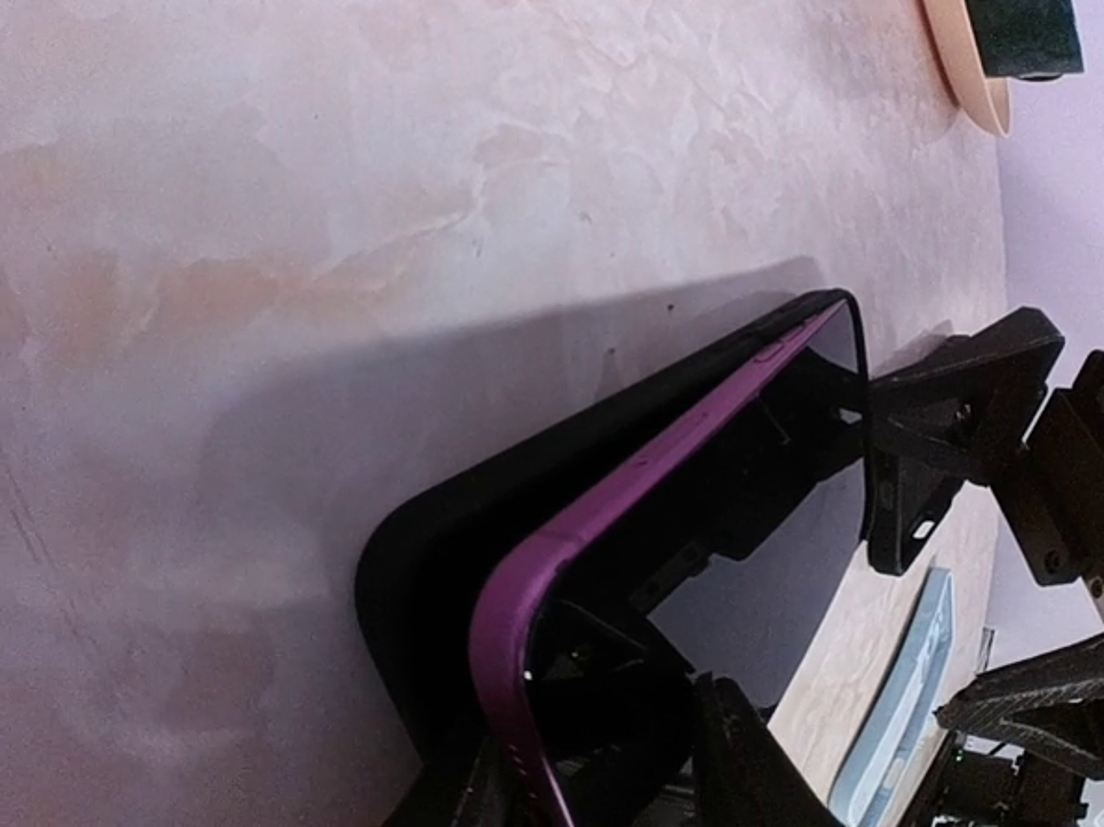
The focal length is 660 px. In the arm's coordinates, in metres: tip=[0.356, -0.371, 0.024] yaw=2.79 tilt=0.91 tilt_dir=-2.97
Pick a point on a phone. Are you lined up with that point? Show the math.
Phone: pixel (699, 562)
Where the gripper would land if lowered straight down: (604, 707)
Error right in the picture ≈ 0.019 m
Error up in the picture ≈ 0.021 m
Picture right, in the arm's axes = (cos(yaw), sin(yaw)) = (cos(2.79), sin(2.79)) = (-0.939, 0.344)
Picture up, in the arm's axes = (-sin(yaw), cos(yaw)) = (-0.344, -0.939)
Move = error right × picture right + error up × picture up = 0.019 × (-0.939, 0.344) + 0.021 × (-0.344, -0.939) = (-0.025, -0.013) m
Target = tip + move = (0.356, -0.371) + (-0.025, -0.013) = (0.331, -0.384) m
Distance to move = √((-0.025)² + (-0.013)²) = 0.028 m
Lined up (within 0.02 m)? 0.028 ≥ 0.02, so no
